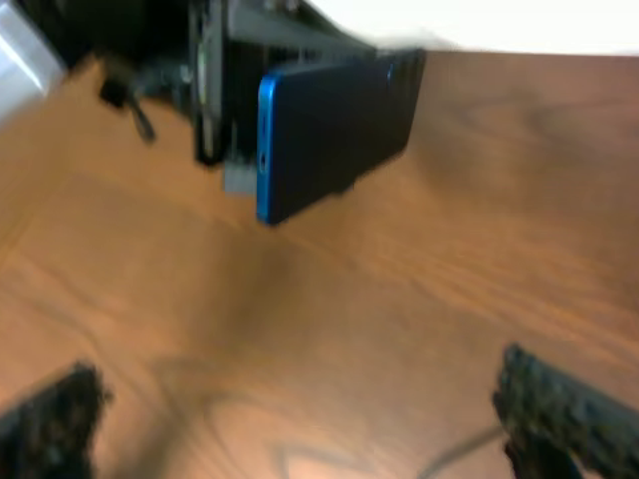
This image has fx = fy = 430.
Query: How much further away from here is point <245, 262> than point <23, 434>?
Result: around 51.5 centimetres
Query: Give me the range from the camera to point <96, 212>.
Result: around 76.2 centimetres
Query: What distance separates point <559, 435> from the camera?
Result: around 8.5 centimetres
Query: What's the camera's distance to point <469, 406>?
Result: around 41.6 centimetres
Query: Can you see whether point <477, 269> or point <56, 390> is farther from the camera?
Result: point <477, 269>
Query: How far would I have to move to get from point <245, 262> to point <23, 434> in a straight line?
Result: around 51.7 centimetres
